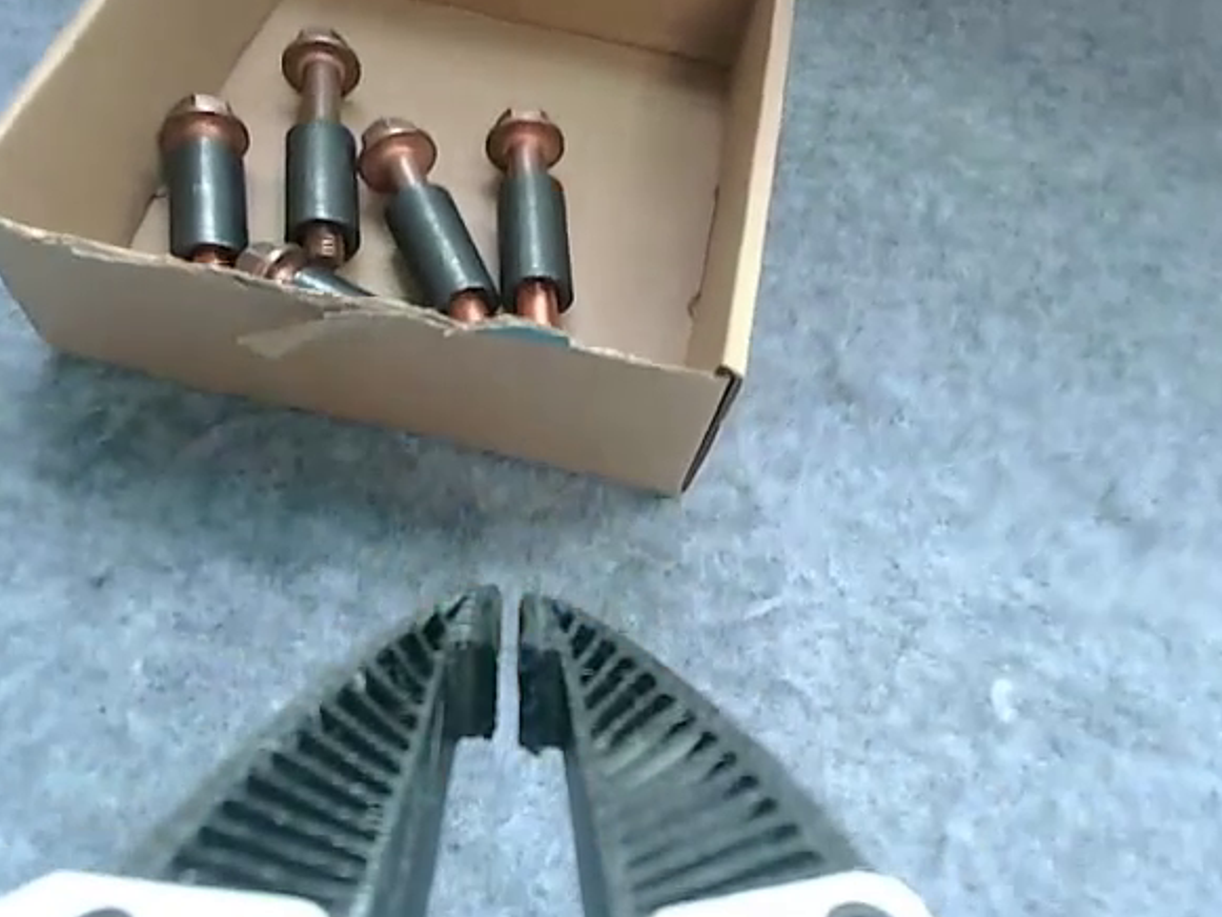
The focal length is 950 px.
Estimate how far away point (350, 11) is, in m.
0.28
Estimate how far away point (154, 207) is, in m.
0.24
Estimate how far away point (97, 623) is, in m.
0.19
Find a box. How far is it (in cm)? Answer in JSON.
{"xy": [642, 32], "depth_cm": 27.9}
